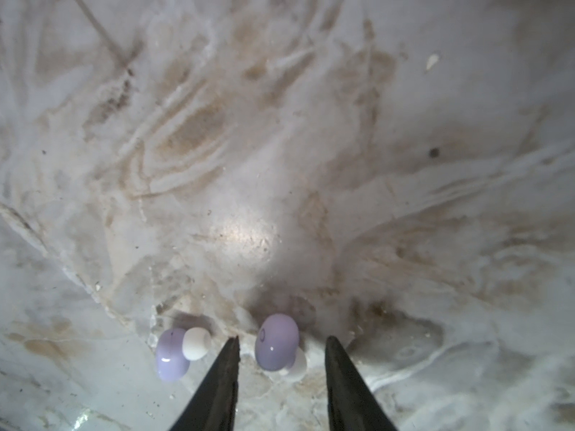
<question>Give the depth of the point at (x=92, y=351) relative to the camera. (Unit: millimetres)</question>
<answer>Maybe 131 mm.</answer>
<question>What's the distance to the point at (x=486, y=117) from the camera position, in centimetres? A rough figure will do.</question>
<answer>About 7 cm from the camera.</answer>
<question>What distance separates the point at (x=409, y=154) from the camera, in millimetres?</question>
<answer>I'd estimate 72 mm.</answer>
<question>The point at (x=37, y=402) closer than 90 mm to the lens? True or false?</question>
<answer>false</answer>
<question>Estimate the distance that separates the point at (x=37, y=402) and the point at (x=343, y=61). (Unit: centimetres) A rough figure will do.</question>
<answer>About 26 cm, straight-line.</answer>
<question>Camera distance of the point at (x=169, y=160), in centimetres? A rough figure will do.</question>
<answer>Roughly 9 cm from the viewpoint.</answer>
